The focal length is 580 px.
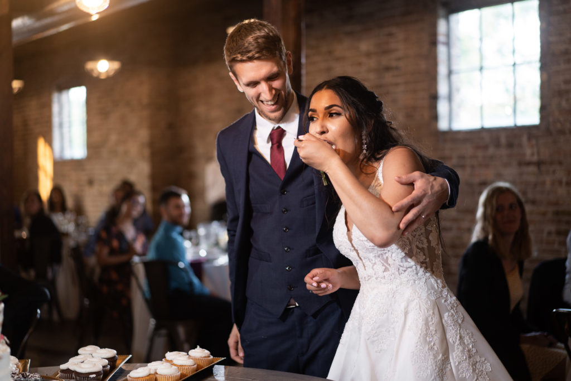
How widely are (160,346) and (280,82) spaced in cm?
312

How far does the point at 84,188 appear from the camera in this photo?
1038 centimetres

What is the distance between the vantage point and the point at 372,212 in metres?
1.46

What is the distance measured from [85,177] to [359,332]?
372 inches

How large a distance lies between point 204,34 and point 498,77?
455cm

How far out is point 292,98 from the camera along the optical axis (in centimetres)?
207

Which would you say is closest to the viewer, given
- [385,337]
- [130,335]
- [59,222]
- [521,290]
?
[385,337]

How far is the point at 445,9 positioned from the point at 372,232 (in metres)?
5.18

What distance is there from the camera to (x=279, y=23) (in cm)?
346

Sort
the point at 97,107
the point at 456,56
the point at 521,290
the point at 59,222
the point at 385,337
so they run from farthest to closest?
1. the point at 97,107
2. the point at 59,222
3. the point at 456,56
4. the point at 521,290
5. the point at 385,337

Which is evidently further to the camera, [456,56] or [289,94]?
[456,56]

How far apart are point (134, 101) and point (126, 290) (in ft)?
15.7

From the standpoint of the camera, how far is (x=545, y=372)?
3.01m

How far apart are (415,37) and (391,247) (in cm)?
495

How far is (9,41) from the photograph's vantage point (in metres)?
3.57

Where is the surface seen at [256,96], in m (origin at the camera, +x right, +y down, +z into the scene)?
(-0.10, -0.31, 1.93)

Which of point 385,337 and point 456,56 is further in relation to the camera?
point 456,56

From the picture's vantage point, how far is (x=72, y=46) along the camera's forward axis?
34.6 ft

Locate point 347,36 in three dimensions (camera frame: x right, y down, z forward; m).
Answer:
(0.73, -1.81, 6.80)

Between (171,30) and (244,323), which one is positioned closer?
(244,323)

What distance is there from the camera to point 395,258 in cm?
169

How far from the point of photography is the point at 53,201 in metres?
9.24

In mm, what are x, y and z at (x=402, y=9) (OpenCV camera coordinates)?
(1269, -1959, 6242)
